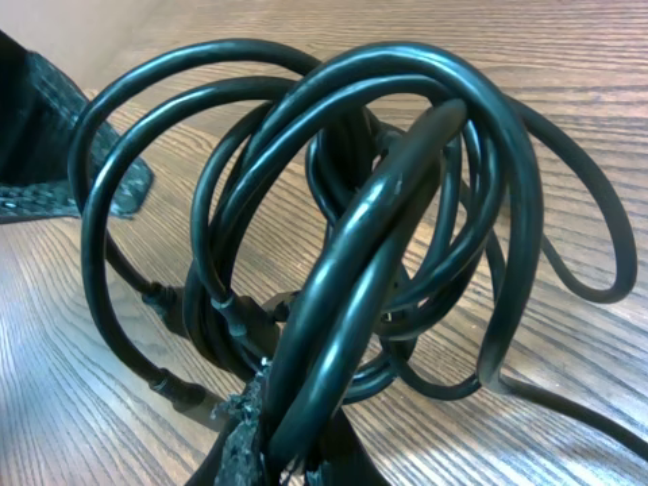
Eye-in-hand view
Weighing pixel (70, 456) against pixel (269, 141) for camera distance, the nearer is pixel (269, 141).
Pixel (269, 141) and pixel (582, 54) are 25.0 centimeters apart.
As for pixel (574, 56) and pixel (589, 204), the farther away is pixel (574, 56).
Of pixel (582, 54) and pixel (315, 41), the camera is closer to pixel (582, 54).
Pixel (343, 234) appears at a camera distance of 6.8 centimeters.
